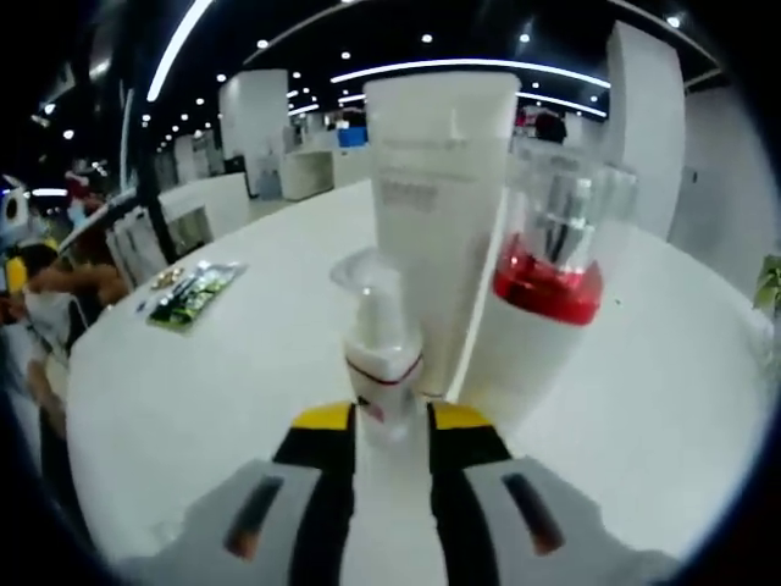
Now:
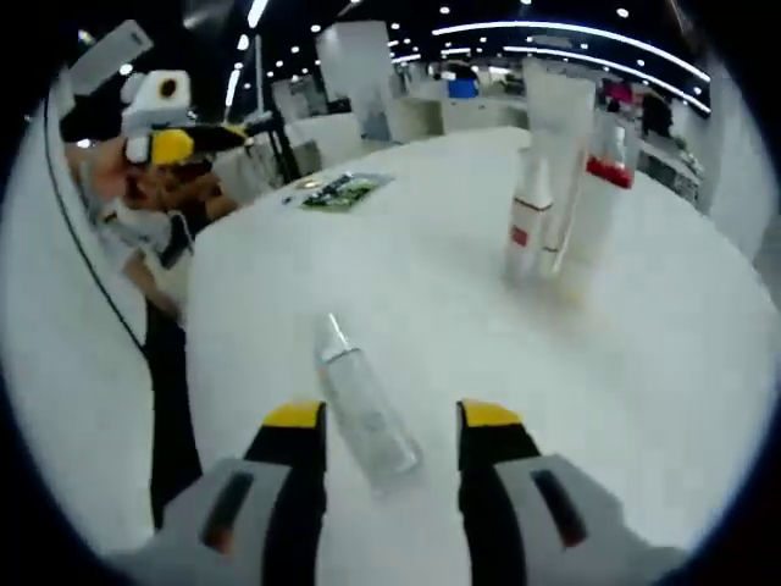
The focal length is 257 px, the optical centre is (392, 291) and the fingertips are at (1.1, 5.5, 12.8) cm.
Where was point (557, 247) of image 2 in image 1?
[444, 385]
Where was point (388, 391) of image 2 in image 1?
out of view
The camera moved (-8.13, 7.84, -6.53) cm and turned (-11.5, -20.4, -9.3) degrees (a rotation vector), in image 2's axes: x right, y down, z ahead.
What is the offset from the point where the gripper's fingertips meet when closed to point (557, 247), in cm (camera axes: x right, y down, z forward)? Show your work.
In image 1: (444, 385)
Lens distortion: too large to triangulate
Estimated depth ≈ 19.6 cm
Right of the camera ≈ 15.0 cm
Down from the camera ≈ -4.0 cm
From the fingertips = (right, down, depth) − fingertips = (15.0, -4.0, 19.6) − (1.1, 5.5, 12.8) = (13.9, -9.5, 6.8) cm
Would the fingertips close on that exact spot? no
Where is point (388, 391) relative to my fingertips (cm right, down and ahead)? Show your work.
In image 1: out of view, so can't triangulate
Estimated depth ≈ 17.1 cm
Right of the camera ≈ -0.3 cm
Down from the camera ≈ 7.1 cm
From the fingertips = (right, down, depth) − fingertips = (-0.3, 7.1, 17.1) − (1.1, 5.5, 12.8) = (-1.4, 1.6, 4.3) cm
Would the fingertips close on that exact spot? no
